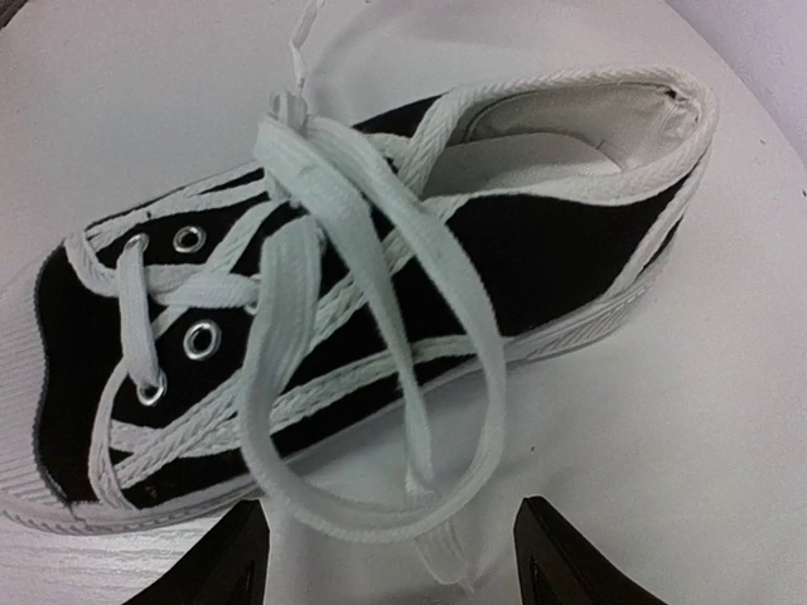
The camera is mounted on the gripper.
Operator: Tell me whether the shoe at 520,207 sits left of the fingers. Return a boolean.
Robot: False
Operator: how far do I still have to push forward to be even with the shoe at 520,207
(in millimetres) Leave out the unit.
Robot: 19
